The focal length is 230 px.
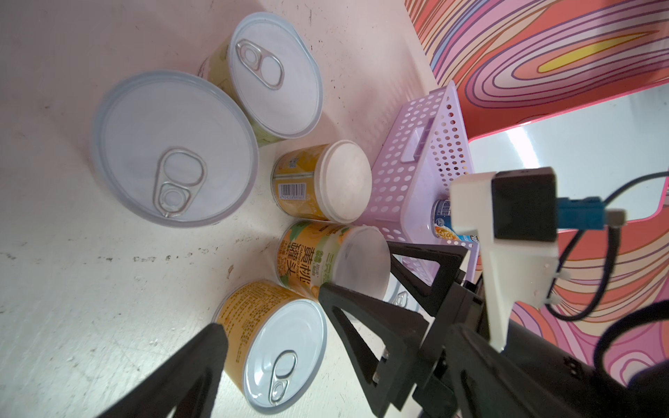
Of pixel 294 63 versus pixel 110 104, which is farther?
pixel 294 63

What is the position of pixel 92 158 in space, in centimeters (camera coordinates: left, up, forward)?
(10.0, 1.8, 9.6)

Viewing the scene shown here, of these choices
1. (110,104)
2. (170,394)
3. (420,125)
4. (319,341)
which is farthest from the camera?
(420,125)

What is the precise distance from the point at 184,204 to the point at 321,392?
274 millimetres

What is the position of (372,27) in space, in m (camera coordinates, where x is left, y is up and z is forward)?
(-0.054, 0.241, 0.338)

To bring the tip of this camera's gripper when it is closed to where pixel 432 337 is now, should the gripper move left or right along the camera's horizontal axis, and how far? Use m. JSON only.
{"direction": "right", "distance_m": 0.057}

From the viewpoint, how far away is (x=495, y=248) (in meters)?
0.13

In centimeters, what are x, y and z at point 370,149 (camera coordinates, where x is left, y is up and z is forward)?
(-5.2, 7.7, 34.3)

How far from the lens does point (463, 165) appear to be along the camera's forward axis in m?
0.46

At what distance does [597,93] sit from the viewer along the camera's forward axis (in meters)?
0.45

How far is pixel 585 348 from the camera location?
0.60 m

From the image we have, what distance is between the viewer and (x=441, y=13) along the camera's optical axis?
438 mm

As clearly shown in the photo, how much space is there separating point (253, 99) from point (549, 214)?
173 mm

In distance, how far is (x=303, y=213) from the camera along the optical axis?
21.0cm

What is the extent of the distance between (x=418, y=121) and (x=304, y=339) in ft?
1.00

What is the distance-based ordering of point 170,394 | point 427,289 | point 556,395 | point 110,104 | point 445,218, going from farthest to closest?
point 445,218 > point 427,289 > point 556,395 > point 110,104 > point 170,394

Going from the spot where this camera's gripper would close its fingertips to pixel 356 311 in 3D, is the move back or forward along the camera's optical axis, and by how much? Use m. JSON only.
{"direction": "forward", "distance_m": 0.065}

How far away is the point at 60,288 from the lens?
0.428ft

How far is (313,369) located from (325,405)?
0.14m

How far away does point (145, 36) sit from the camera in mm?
154

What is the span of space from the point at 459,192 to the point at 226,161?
0.14 meters

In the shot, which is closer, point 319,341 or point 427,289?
point 319,341

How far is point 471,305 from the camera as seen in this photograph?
0.518 feet

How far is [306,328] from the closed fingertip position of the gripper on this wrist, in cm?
10.2

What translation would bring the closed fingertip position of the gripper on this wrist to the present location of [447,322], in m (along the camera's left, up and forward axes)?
(-0.070, -0.018, 0.050)

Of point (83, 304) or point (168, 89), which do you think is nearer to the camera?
point (168, 89)

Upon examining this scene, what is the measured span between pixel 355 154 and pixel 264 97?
0.08 m
